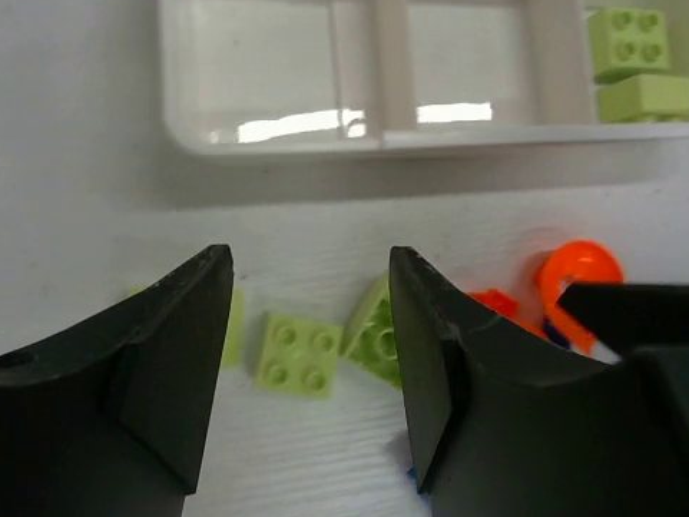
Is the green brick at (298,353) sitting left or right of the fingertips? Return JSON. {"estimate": "left"}
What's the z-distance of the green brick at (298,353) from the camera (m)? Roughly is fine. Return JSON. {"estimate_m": 0.23}
